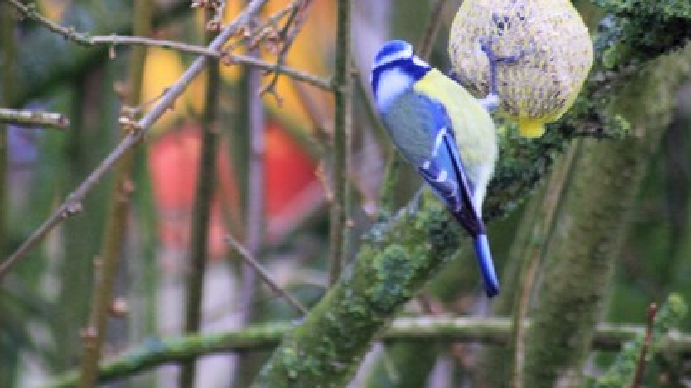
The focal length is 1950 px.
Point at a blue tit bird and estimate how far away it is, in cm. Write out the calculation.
Pixel: (439, 140)
Endpoints: (393, 40), (496, 292)
Span in the image = √((496 - 393)² + (292 - 40)²) = 272 px
Real span ≈ 11.7 cm
Distance from the camera = focal length · real span / span in the image = 1950 · 11.7 / 272 = 83.9 cm
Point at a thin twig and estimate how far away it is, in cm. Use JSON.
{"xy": [130, 138], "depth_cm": 90.1}
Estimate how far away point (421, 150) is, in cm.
83.5
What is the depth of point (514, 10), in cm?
79.9
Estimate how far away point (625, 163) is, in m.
1.052
